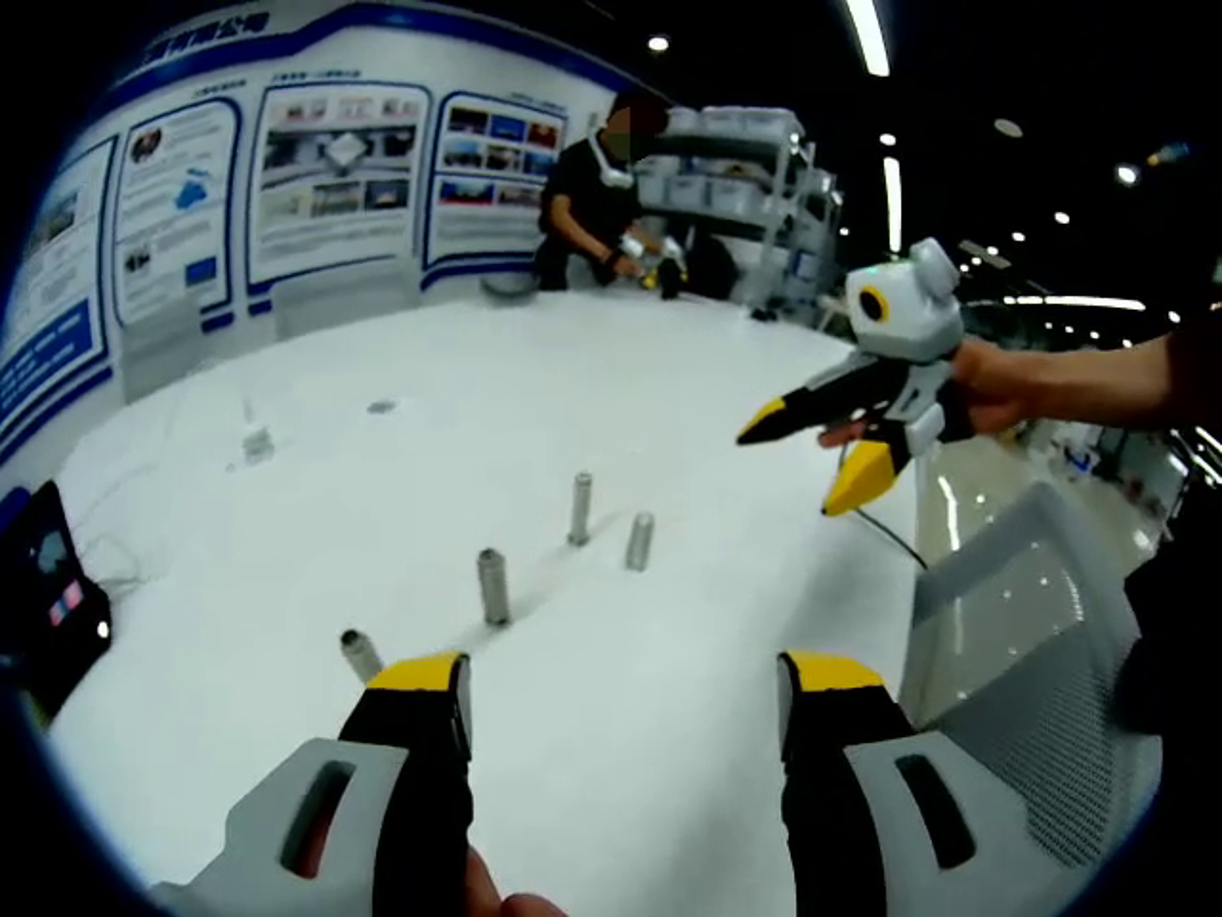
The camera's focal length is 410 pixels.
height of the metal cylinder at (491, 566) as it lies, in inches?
2.2

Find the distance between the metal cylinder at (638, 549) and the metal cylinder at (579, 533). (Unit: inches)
1.8

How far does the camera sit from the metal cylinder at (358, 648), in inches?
5.5

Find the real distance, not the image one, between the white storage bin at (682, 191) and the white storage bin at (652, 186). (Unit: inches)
9.6

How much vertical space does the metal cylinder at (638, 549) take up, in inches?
0.6

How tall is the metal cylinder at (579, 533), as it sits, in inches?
2.2

